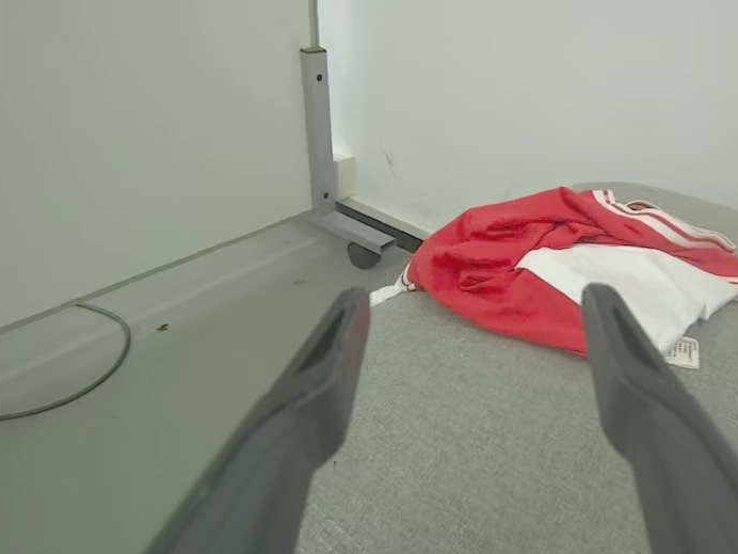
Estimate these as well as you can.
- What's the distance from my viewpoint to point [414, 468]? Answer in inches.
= 10.0
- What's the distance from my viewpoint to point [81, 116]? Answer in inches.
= 29.2
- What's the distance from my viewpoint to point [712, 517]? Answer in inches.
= 2.2
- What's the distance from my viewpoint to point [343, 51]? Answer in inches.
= 39.4
